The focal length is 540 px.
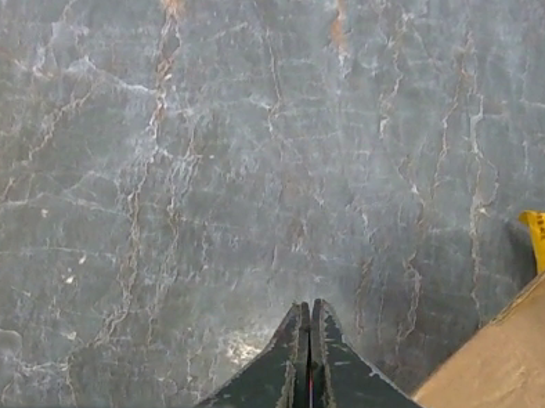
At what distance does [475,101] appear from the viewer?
347 mm

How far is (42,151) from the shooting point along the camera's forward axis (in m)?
0.273

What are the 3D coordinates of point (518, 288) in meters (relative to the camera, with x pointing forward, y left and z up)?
(0.305, -0.144, -0.049)

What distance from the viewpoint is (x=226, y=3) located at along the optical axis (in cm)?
32.9

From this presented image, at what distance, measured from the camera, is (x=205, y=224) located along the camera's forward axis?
278mm

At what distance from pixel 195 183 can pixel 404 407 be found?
22.0 cm

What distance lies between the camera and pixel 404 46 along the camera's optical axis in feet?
1.145

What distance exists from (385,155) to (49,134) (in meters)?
0.179

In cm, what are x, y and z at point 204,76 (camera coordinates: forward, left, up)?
(30.8, 3.7, 7.0)

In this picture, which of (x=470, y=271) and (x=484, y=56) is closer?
(x=470, y=271)

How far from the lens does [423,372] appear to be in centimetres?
27.5

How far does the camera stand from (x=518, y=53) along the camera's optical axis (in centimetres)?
37.1

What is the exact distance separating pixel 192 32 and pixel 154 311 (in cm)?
15.9

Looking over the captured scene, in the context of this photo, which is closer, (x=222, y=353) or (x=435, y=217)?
(x=222, y=353)

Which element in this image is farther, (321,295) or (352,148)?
(352,148)

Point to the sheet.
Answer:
(544, 361)

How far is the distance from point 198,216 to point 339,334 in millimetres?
170

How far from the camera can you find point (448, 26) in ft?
1.194
